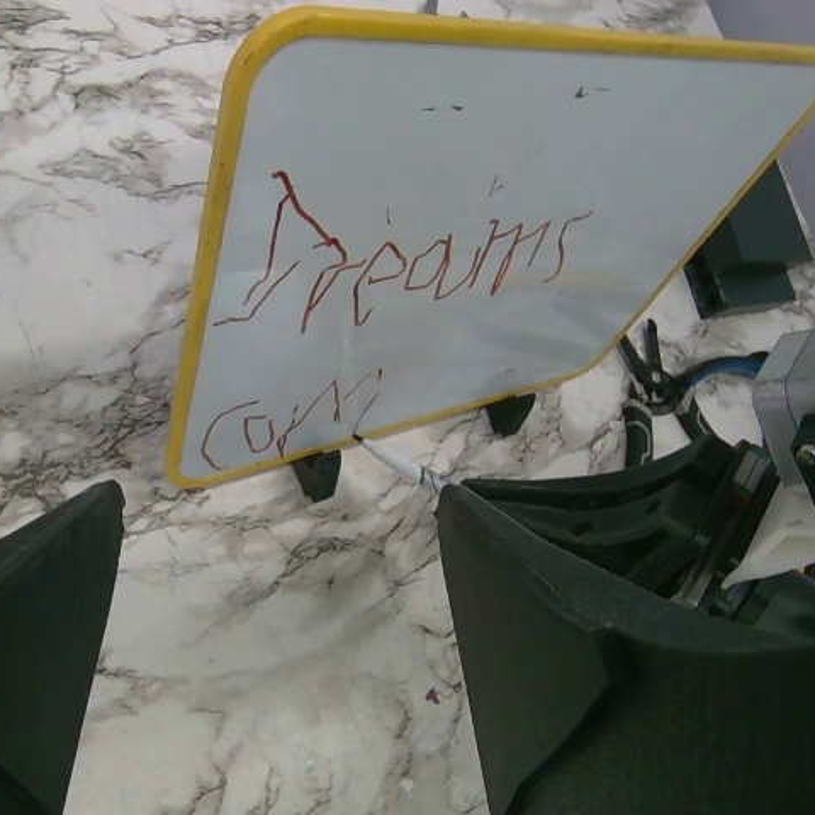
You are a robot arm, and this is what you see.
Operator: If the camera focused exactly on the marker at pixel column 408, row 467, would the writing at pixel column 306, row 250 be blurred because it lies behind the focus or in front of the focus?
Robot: in front of the focus
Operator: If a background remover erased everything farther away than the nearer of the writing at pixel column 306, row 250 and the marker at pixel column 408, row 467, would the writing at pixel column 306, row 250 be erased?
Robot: no
